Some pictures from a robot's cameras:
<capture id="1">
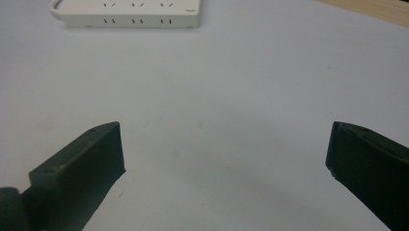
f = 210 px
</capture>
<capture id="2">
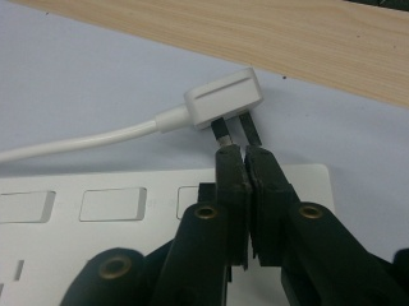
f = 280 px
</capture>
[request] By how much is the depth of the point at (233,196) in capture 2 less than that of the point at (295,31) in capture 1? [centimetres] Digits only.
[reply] 23
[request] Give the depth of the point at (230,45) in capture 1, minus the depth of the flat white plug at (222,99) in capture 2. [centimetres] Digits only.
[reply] 17
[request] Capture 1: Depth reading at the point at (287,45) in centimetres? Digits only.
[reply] 29
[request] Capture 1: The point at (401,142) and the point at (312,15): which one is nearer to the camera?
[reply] point at (401,142)
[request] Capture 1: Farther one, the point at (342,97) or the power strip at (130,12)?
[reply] power strip at (130,12)
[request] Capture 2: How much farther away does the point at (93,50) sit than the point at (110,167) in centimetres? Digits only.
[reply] 4
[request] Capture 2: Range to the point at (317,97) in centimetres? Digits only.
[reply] 15
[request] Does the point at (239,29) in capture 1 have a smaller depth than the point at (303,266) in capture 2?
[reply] nope
